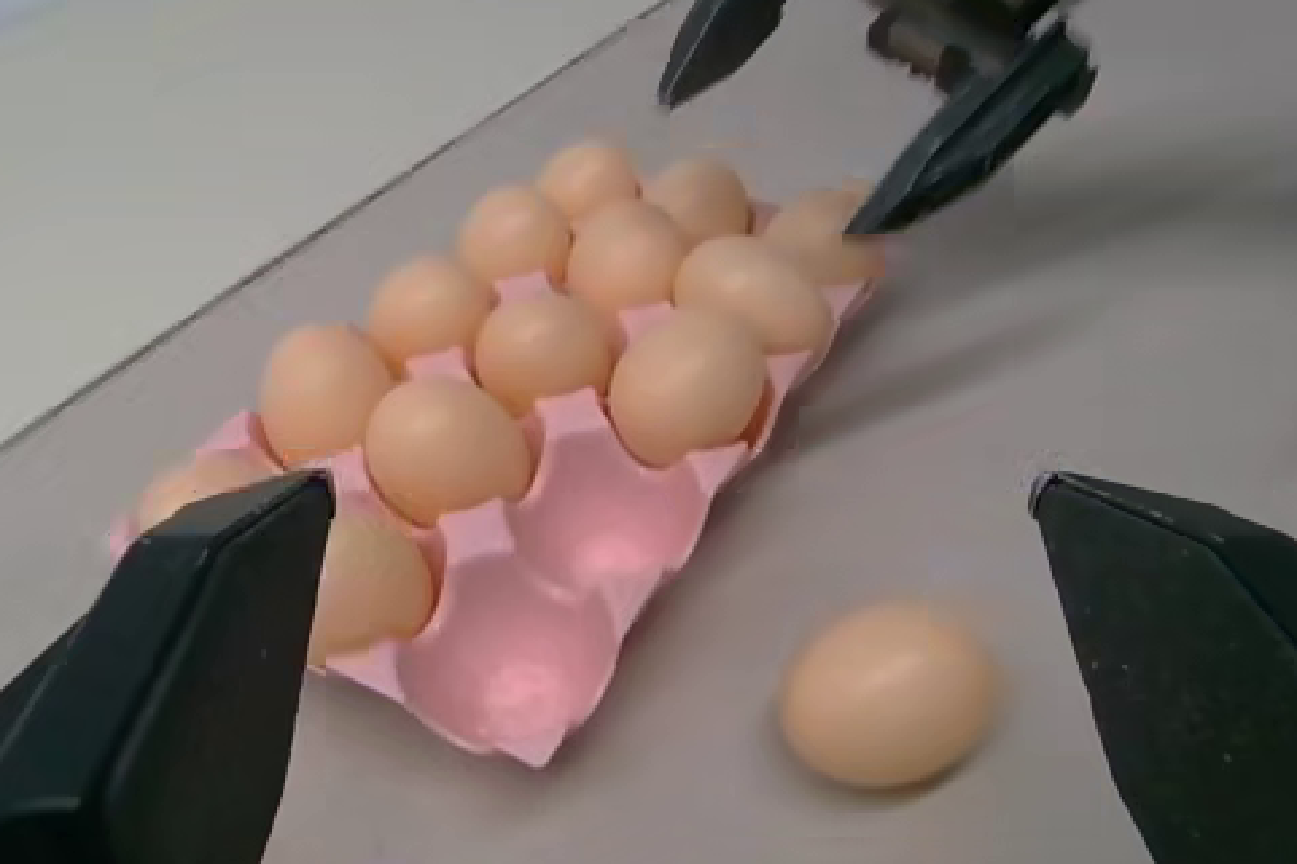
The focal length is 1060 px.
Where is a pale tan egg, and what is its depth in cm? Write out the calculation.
Pixel: (892, 690)
Edges: (790, 747), (982, 651)
Span in the image = √((982 - 790)² + (747 - 651)²) = 215 px
Actual span ≈ 4.4 cm
Distance from the camera = focal length × actual span / span in the image = 1060 × 4.4 / 215 = 21.7 cm
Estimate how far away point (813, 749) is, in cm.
21.7
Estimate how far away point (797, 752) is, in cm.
22.1
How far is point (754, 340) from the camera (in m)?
0.287
